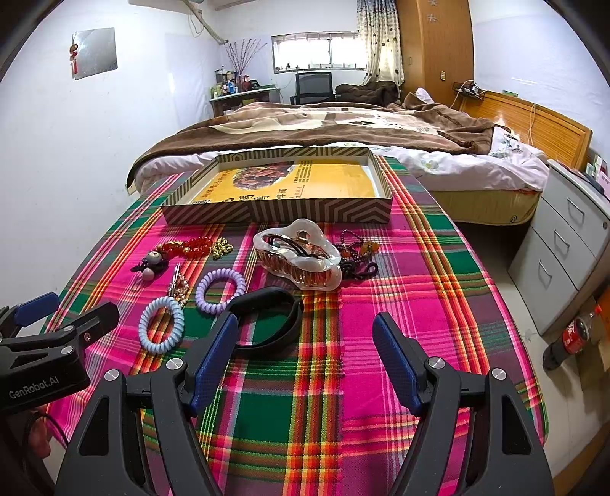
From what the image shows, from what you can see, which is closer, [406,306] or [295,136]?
[406,306]

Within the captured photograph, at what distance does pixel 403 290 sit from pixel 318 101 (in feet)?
9.143

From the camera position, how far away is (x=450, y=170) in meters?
0.636

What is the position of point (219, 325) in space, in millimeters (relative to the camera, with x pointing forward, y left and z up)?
(97, 37, -31)

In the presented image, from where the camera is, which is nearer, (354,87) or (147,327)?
(147,327)

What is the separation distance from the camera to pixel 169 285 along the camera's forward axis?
0.218 metres

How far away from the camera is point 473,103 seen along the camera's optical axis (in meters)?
1.269

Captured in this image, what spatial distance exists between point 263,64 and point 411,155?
2641 mm

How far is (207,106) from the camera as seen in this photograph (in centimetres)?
209.2

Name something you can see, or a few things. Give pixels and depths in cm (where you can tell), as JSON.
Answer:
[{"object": "blue coil bracelet", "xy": [161, 324]}, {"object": "red bead bracelet", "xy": [186, 245]}, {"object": "bed", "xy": [343, 129], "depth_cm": 91.5}, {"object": "shallow striped box", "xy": [274, 211], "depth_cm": 28.3}, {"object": "cola bottle", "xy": [570, 337]}, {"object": "black band", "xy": [266, 320]}]

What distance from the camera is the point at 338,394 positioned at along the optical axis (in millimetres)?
136

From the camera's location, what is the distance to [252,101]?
2252 mm

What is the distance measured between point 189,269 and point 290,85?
9.609ft

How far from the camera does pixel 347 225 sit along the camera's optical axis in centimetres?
28.1

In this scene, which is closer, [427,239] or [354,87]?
[427,239]

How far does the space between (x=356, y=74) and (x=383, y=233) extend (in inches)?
112.87

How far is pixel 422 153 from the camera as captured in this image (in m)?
0.678

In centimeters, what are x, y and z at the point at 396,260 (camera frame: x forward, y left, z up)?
(22.9, -9.6, -0.5)
